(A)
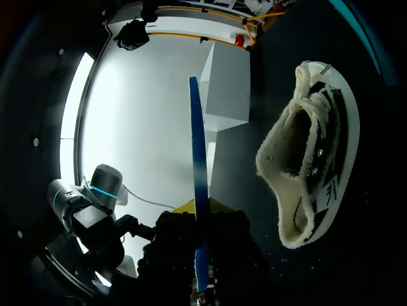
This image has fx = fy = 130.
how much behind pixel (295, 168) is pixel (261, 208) 0.128 meters
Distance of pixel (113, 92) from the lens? 1.396 meters
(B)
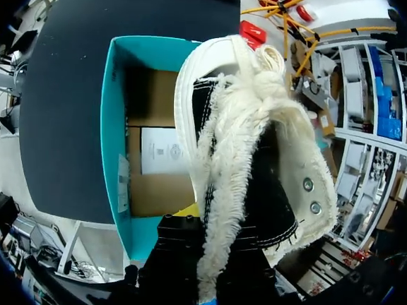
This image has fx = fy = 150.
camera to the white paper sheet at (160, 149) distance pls 0.350 meters
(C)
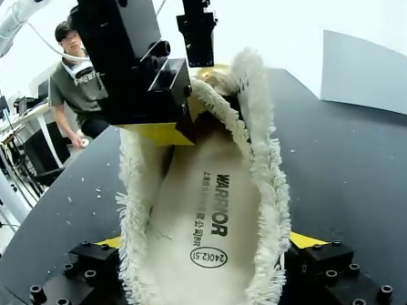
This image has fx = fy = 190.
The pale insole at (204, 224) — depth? 0.095 meters
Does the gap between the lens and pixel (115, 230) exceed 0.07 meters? yes
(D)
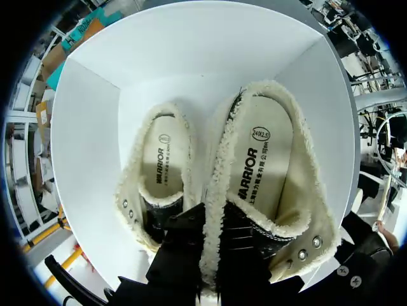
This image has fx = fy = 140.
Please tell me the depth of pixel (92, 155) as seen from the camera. 0.134 meters
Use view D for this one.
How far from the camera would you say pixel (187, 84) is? 0.193 meters
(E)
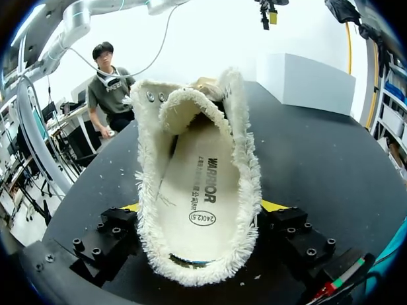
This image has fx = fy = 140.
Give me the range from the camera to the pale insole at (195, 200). 0.092 meters
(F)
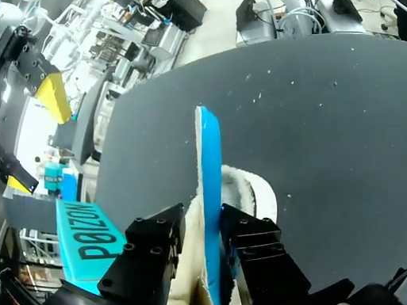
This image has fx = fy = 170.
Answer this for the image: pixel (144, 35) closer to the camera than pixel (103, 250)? no
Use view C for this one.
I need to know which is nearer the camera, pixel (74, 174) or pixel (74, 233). pixel (74, 233)
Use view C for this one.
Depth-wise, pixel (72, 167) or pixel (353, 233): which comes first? pixel (353, 233)
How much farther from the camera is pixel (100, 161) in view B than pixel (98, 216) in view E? 0.196 meters
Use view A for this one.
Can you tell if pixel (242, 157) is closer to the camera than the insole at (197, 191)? no
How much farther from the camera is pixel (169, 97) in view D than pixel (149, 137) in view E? 0.102 meters
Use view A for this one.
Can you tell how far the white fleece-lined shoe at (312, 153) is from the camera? 0.086 meters
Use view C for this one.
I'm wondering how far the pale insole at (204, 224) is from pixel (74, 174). 0.196 meters
